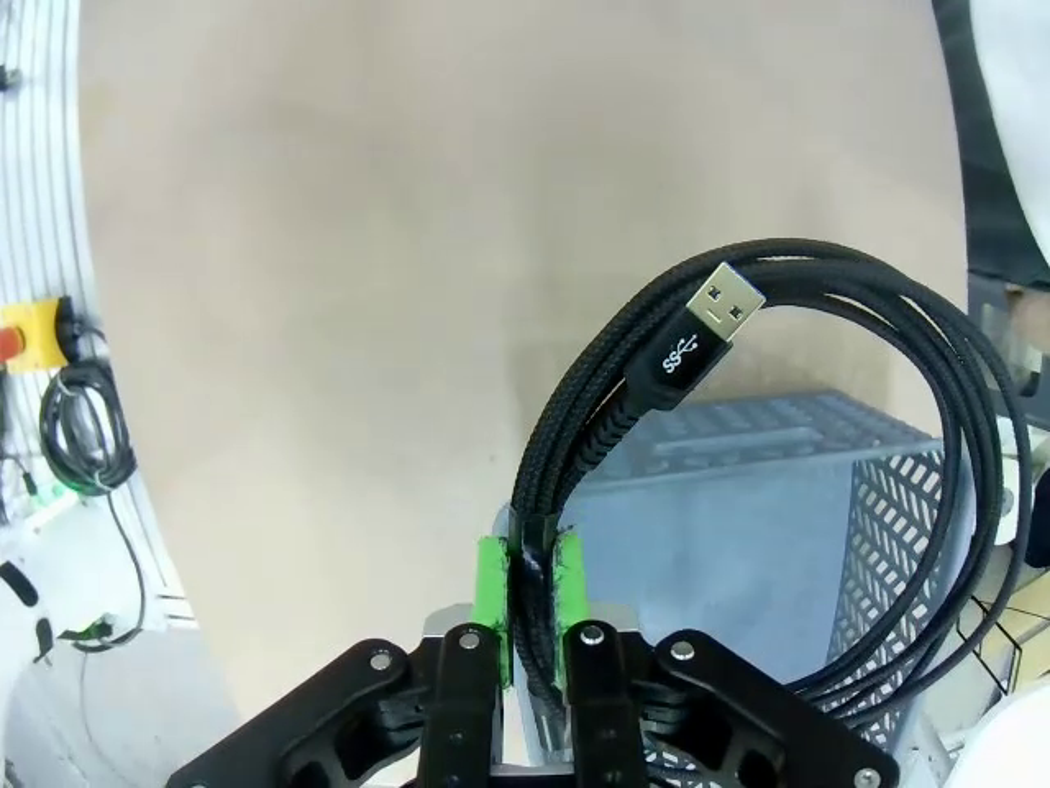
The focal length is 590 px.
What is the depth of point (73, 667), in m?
1.574
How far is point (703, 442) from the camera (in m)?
0.263
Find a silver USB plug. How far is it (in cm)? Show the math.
Position in the image: (722, 304)
Opposite edges: (704, 283), (746, 321)
Span in the image = √((746 - 704)² + (321 - 283)²) = 57 px
Actual span ≈ 1.1 cm
Depth = focal length · actual span / span in the image = 590 · 1.1 / 57 = 11.4 cm
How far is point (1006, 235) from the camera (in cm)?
31.0
